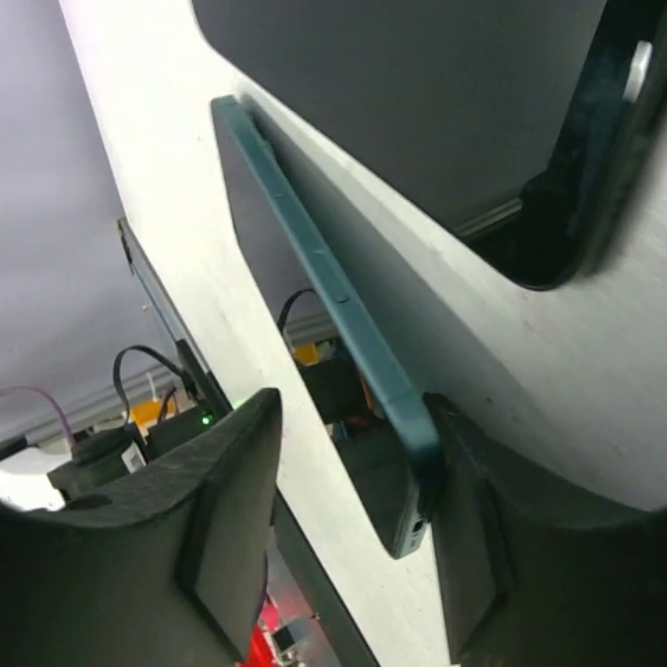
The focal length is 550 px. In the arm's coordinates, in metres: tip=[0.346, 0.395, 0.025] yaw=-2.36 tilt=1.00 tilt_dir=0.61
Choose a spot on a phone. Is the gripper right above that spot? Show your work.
Phone: pixel (395, 466)
Where the gripper would land: (351, 400)
Gap right in the image ~ 0.025 m
Gap up in the image ~ 0.003 m
Image right, in the arm's axes = (cos(yaw), sin(yaw)) = (cos(-2.36), sin(-2.36)) = (-0.710, -0.704)
Image up, in the arm's axes = (-sin(yaw), cos(yaw)) = (0.704, -0.710)
Move = gap right * image right + gap up * image up = 0.025 * (-0.710, -0.704) + 0.003 * (0.704, -0.710) = (-0.016, -0.020) m
New position = tip + move = (0.346, 0.395) + (-0.016, -0.020) = (0.330, 0.375) m
Distance to move = sqrt((-0.016)**2 + (-0.020)**2) = 0.026 m
Lined up (within 0.02 m)? 0.026 >= 0.02, so no
